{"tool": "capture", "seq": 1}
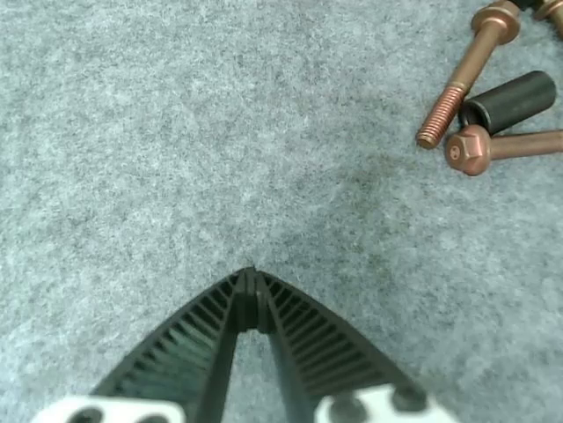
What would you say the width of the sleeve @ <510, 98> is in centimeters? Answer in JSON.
{"answer_cm": 1.7}
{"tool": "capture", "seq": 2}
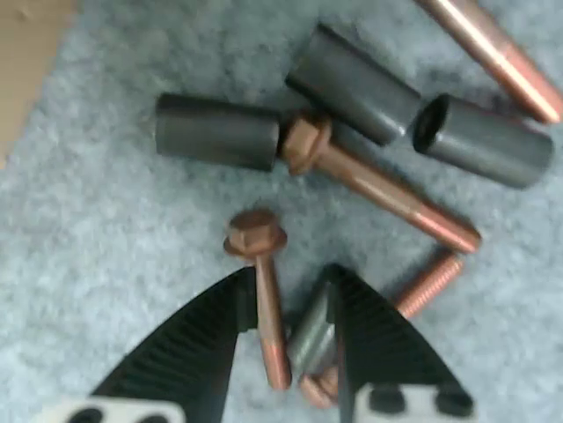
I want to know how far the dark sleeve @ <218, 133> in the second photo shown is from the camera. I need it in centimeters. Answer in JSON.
{"answer_cm": 11.0}
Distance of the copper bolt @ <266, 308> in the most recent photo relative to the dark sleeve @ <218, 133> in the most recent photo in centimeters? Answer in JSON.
{"answer_cm": 6.3}
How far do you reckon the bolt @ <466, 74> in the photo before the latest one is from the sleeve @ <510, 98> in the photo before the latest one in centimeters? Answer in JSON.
{"answer_cm": 2.2}
